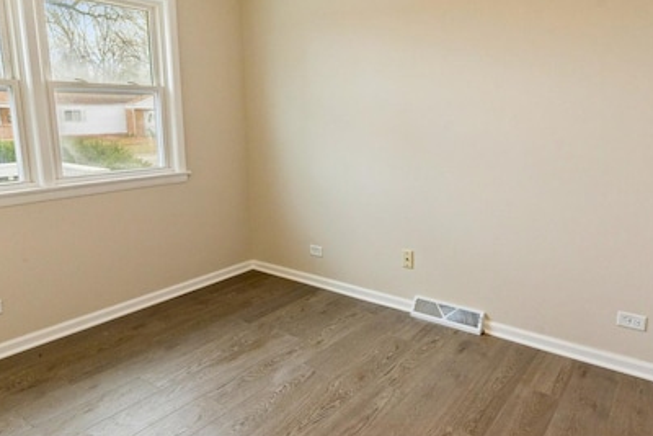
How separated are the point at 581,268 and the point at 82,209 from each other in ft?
10.1

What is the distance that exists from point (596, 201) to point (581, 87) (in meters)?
0.62

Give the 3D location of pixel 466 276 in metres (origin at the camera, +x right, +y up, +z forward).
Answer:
(0.92, -0.38, 2.97)

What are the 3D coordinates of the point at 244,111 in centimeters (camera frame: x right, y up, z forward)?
(-72, 94, 394)

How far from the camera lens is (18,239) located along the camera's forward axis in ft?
8.91

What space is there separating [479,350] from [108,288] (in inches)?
97.9

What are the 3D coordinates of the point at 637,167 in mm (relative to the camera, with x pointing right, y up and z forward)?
(1596, 263, 2268)

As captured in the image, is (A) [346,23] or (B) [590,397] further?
(A) [346,23]

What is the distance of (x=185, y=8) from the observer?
3.36 metres

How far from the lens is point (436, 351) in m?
2.72

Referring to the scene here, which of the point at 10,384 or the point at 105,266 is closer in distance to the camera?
the point at 10,384

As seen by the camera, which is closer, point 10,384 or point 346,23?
point 10,384

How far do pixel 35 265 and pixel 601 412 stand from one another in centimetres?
321

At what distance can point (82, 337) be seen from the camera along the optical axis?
116 inches

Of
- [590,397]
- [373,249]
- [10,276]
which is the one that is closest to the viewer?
[590,397]

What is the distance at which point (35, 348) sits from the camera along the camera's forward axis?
2.80 metres

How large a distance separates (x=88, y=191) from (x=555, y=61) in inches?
116

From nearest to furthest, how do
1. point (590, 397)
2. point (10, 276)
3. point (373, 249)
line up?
point (590, 397), point (10, 276), point (373, 249)

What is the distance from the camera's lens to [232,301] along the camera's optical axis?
3.49 meters

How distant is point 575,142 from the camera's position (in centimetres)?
243

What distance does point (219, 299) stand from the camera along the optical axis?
3.52 metres

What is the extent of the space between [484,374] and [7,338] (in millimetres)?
2752

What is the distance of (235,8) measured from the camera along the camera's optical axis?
147 inches
